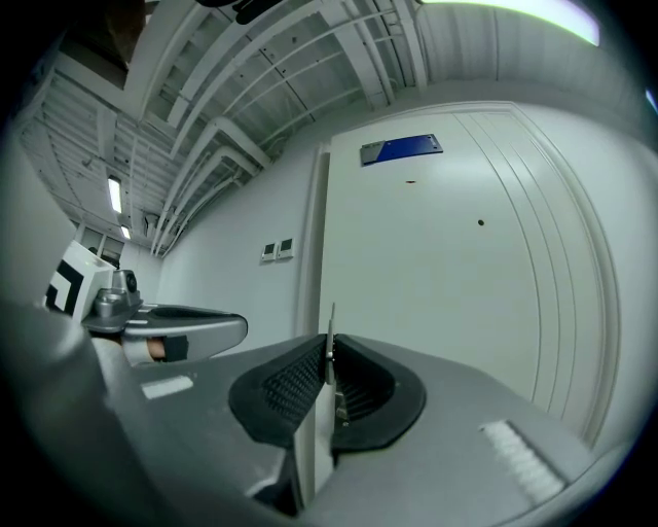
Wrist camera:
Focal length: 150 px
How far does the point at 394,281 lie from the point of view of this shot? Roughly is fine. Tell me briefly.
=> The camera is 34 cm from the point at 394,281.
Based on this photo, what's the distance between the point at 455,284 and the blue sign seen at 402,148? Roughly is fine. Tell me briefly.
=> I get 46 cm.
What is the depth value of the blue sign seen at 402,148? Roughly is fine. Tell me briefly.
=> Around 43 cm.
